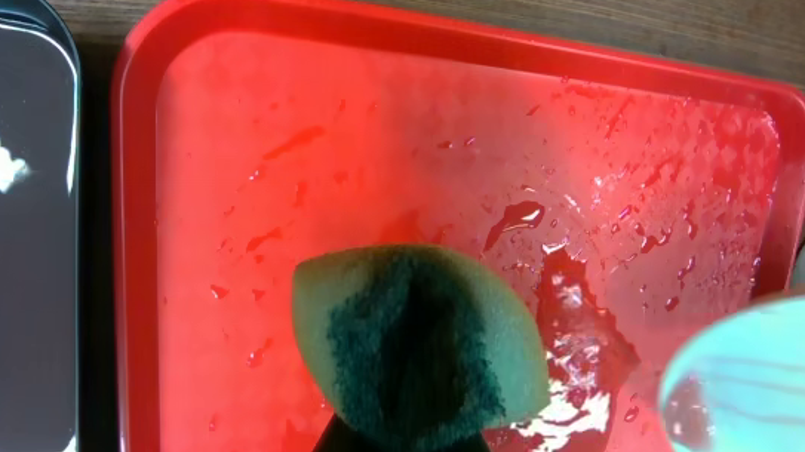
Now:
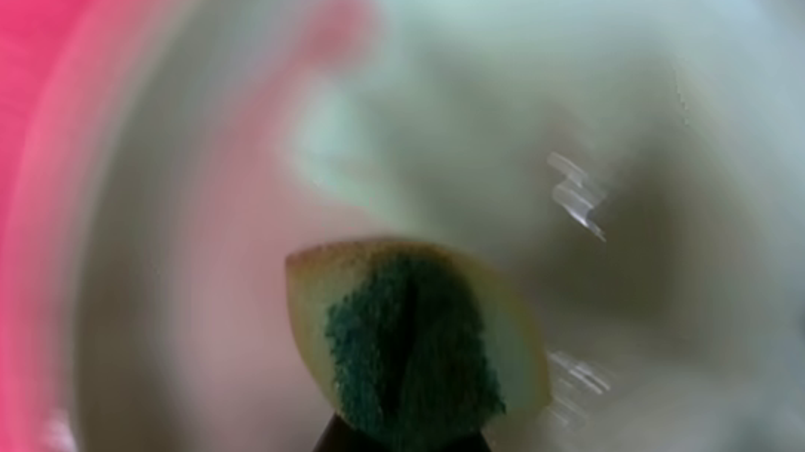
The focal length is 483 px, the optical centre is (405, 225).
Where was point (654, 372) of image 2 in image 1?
[558, 333]
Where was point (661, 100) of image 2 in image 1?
[558, 224]
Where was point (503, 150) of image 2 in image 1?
[498, 248]
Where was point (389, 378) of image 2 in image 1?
on the gripper
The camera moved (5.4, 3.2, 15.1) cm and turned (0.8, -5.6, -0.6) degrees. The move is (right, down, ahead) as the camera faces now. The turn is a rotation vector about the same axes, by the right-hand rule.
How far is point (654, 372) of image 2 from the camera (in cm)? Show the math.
Same point in image 1: (558, 333)
Lens distortion: small
Without the rotation = (558, 333) rotated by (-0.8, 5.6, 0.6) degrees = (611, 346)
Disparity in x = 611 - 654 = -43 px
Pixels from centre = 611 - 405 = 206 px
Depth = (focal length * move right - pixels from centre * move ahead) / disparity = (483 * 5.4 - 206 * 15.1) / (-43) = (2608.2 - 3110.6) / (-43) = -502.4 / (-43) = 11.7 cm
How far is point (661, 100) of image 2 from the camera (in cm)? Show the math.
Same point in image 1: (558, 224)
Lens distortion: small
Without the rotation = (558, 224) rotated by (-0.8, 5.6, 0.6) degrees = (612, 233)
Disparity in y = 233 - 100 = 133 px
Pixels from centre = 233 - 225 = 8 px
Depth = (focal length * move down - pixels from centre * move ahead) / disparity = (483 * 3.2 - 8 * 15.1) / 133 = (1545.6 - 120.8) / 133 = 1424.8 / 133 = 10.7 cm
